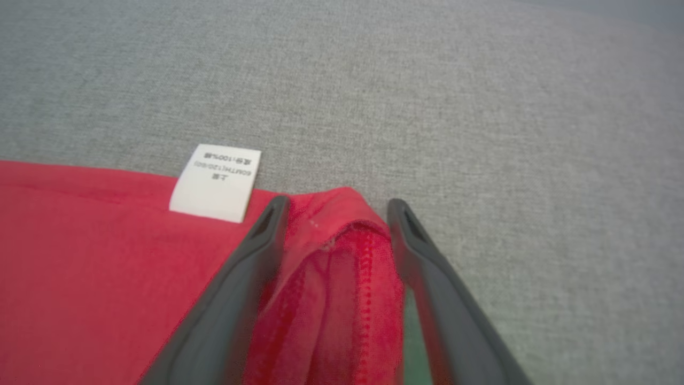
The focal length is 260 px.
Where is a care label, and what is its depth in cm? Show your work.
Position in the image: (216, 182)
Opposite edges: (181, 174), (252, 187)
Span in pixels = sqrt((252 - 181)**2 + (187 - 174)**2) = 72 px
Physical span ~ 2.9 cm
Depth = focal length * physical span / span in pixels = 260 * 2.9 / 72 = 10.5 cm
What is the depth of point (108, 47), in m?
0.132
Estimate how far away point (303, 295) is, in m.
0.084
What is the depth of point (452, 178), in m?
0.106
